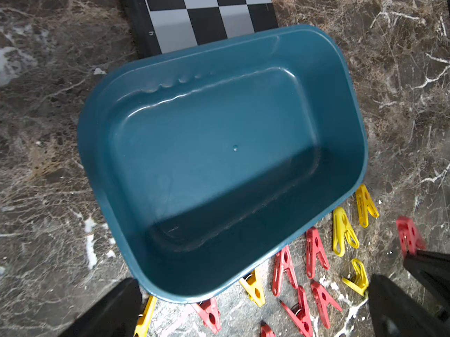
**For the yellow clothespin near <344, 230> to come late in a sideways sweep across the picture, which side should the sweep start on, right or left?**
left

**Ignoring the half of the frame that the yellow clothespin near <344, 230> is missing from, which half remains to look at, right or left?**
right

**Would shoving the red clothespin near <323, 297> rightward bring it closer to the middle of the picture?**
no

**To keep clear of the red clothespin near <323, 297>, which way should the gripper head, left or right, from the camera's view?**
left

